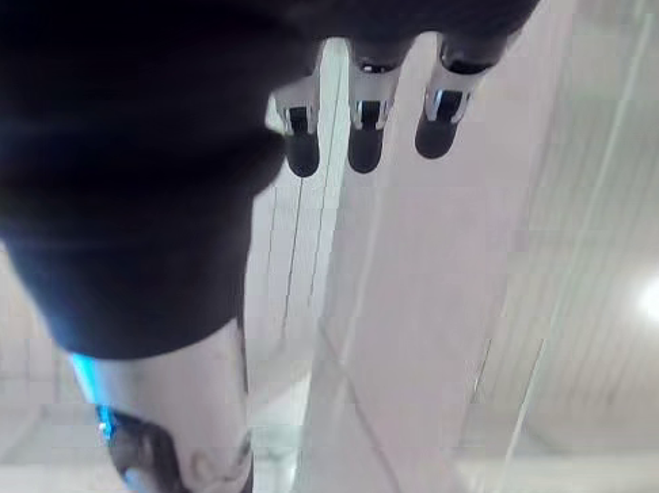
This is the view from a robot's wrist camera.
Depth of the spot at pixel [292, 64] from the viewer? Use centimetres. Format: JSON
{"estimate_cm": 5.8}
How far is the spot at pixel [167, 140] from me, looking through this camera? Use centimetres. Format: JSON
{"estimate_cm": 6.0}
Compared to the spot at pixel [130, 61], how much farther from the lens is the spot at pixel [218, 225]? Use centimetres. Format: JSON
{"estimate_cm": 2.4}
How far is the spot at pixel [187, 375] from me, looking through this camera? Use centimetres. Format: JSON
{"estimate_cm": 7.6}
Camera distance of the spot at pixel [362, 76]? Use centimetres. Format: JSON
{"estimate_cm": 13.1}
